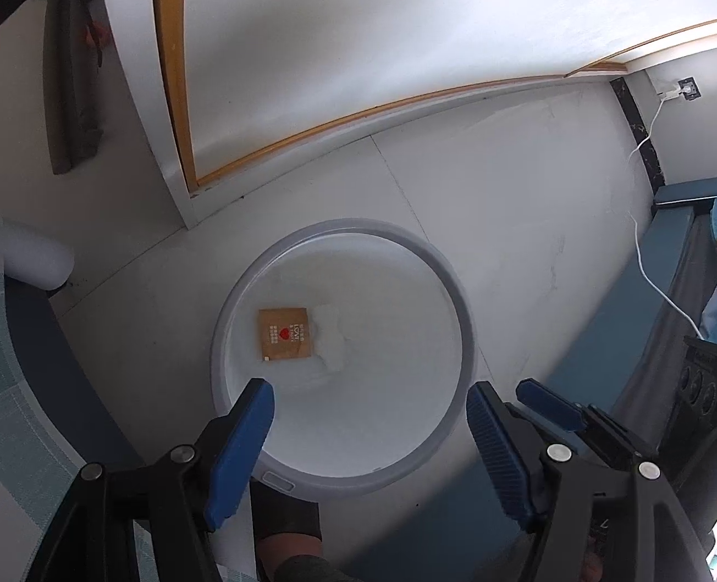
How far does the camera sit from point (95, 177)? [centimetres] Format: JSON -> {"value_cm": 32}
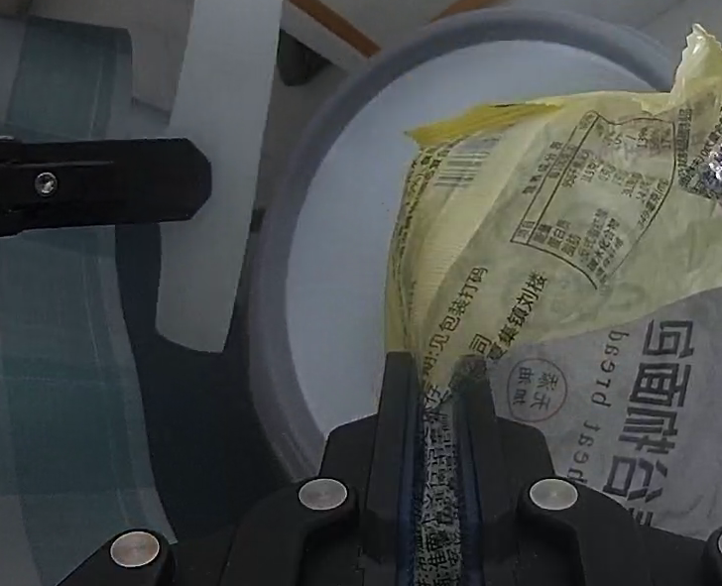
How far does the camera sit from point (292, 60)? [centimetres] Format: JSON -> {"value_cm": 56}
